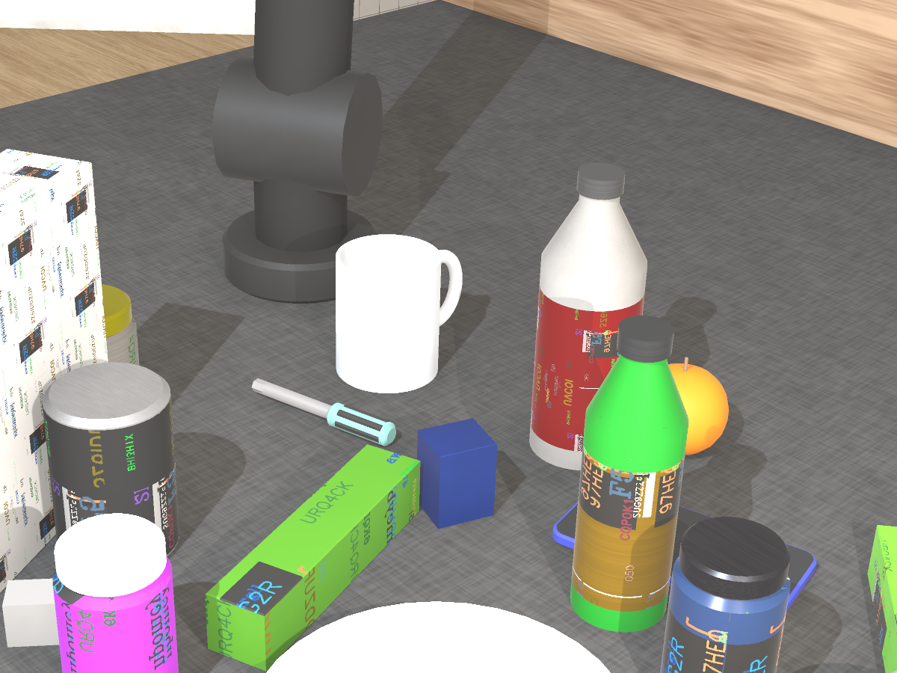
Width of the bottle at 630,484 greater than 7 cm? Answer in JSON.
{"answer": false}

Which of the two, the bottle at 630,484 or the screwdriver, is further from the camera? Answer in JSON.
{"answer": "screwdriver"}

